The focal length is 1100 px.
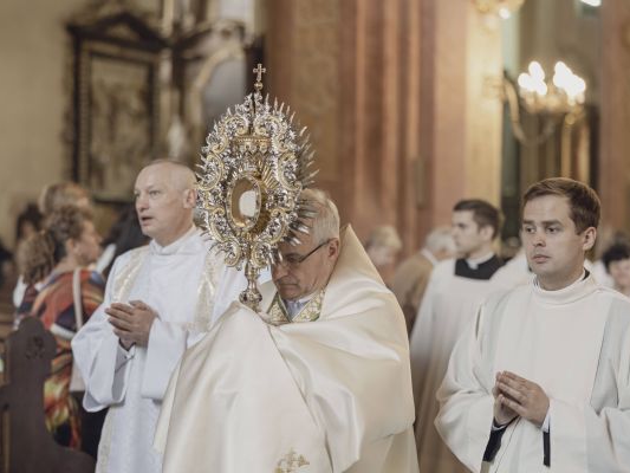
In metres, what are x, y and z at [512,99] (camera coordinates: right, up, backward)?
(2.70, 1.87, -15.10)

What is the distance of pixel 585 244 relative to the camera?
12.6ft

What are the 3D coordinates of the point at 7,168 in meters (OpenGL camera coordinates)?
(-4.51, 1.00, -16.13)

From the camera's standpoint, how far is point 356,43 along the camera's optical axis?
40.0 ft

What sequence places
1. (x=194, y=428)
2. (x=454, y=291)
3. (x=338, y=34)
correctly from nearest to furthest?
(x=194, y=428), (x=454, y=291), (x=338, y=34)

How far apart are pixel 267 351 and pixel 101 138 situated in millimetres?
14252

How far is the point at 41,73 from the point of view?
54.7 ft

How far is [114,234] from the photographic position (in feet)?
25.1

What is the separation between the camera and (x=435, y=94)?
40.6ft

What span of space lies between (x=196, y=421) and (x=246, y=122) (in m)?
0.97

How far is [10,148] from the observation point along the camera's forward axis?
1621cm

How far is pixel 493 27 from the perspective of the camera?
12.5 meters

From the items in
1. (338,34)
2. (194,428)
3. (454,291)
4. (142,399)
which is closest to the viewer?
(194,428)

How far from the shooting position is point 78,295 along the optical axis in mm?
5779

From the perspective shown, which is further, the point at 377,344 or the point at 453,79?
the point at 453,79

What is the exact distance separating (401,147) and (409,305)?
15.3 ft

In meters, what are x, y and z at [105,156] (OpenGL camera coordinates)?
(-3.27, 1.25, -17.22)

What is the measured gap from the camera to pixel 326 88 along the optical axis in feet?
40.4

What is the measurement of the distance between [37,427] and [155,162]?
64.8 inches

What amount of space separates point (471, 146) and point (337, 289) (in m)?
9.19

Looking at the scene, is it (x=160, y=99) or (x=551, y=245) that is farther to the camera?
(x=160, y=99)

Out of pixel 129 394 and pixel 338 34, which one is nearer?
pixel 129 394

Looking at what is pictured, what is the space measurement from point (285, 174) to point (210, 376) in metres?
0.68
